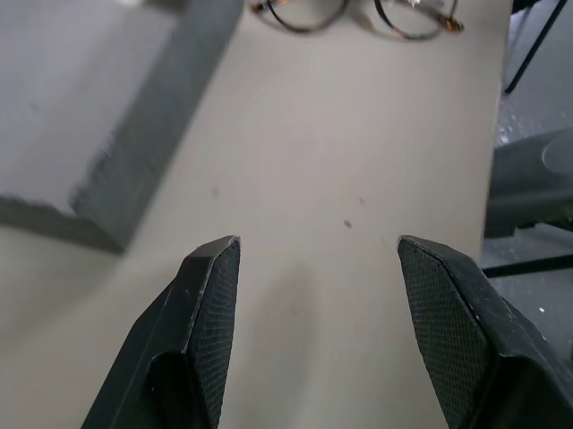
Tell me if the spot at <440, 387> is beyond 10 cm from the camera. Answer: no
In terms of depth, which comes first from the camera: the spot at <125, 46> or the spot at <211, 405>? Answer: the spot at <211, 405>
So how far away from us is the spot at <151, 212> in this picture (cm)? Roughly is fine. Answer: 15 cm
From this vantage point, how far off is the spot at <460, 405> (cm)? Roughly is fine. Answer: 7 cm
